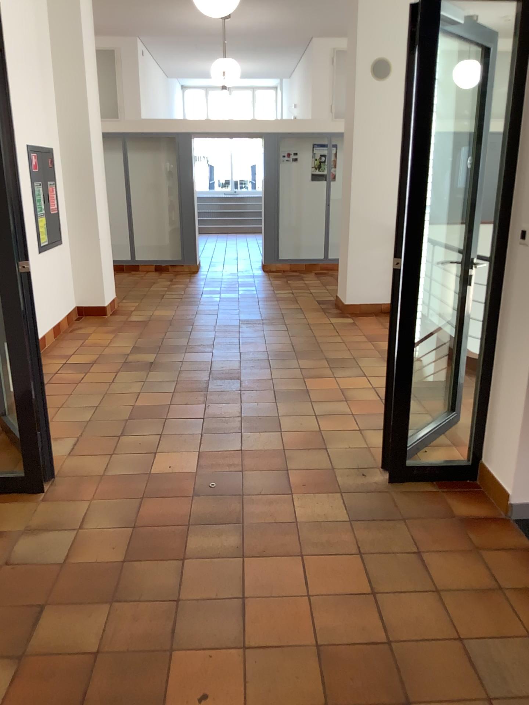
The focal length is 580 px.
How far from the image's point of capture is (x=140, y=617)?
85.0 inches

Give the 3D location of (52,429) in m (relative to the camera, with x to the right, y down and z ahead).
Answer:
(-1.35, 0.54, 3.74)

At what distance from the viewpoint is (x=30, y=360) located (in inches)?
111

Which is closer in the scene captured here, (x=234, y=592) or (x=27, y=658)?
(x=27, y=658)

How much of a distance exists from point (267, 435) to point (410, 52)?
7.36ft

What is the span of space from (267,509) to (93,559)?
84 centimetres

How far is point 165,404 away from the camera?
4129mm

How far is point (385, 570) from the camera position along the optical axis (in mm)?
2408

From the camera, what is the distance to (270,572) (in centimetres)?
239

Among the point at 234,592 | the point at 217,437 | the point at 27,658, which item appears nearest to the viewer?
the point at 27,658

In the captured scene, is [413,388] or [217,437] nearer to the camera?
[217,437]

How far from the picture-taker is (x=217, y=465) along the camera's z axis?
329 cm

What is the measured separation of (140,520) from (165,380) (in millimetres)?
1921

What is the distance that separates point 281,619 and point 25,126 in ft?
12.9

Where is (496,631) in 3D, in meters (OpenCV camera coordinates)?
(0.83, 1.02, 2.09)

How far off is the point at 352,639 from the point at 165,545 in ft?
3.02

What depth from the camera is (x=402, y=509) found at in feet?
9.30

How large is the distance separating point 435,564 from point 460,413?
1340 millimetres

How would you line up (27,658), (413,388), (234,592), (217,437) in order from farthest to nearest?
(413,388)
(217,437)
(234,592)
(27,658)

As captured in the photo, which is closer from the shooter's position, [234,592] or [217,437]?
[234,592]

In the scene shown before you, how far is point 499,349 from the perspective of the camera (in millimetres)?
2785

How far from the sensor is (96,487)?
305cm

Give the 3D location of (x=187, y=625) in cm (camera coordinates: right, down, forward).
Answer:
(-28, 102, 212)
